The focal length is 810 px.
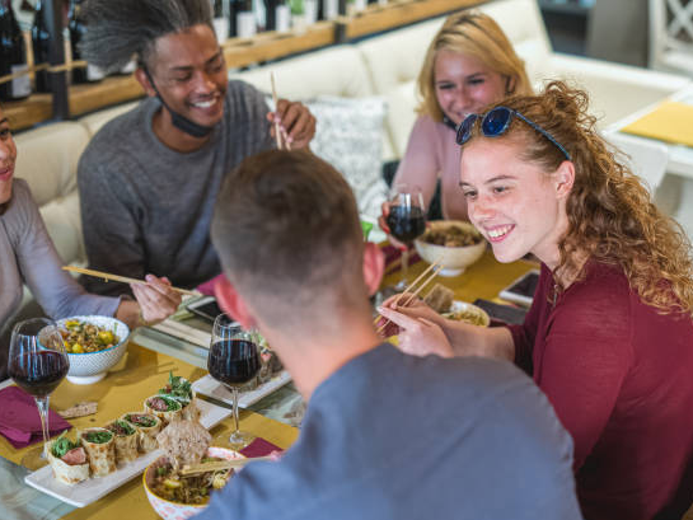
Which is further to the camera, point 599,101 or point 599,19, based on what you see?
point 599,19

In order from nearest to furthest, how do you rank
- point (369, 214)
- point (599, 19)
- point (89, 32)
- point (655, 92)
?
1. point (89, 32)
2. point (369, 214)
3. point (655, 92)
4. point (599, 19)

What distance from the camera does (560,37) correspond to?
825 cm

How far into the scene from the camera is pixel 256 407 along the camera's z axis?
5.08 ft

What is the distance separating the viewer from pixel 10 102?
8.75 feet

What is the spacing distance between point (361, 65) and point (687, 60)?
3.07 m

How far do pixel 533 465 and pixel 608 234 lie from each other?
2.23 ft

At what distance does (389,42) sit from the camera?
4.06 meters

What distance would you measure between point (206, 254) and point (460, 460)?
1.87 metres

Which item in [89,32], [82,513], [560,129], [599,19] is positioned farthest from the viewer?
[599,19]

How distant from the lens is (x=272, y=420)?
150 centimetres

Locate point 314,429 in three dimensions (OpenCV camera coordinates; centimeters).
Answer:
(-3, 18, 84)

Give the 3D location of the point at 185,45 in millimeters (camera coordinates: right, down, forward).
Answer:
(-460, -612, 2315)

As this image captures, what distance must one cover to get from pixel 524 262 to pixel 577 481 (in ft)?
3.00

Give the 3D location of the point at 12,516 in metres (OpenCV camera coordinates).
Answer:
(-0.52, 0.40, 1.26)

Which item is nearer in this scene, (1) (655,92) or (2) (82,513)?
(2) (82,513)

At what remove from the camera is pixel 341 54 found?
149 inches

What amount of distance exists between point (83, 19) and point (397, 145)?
5.99ft

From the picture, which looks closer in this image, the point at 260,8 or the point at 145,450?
the point at 145,450

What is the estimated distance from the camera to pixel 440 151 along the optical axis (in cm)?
276

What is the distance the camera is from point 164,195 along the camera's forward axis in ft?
8.07

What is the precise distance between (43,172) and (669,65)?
4.71m

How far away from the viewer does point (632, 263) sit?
4.53ft
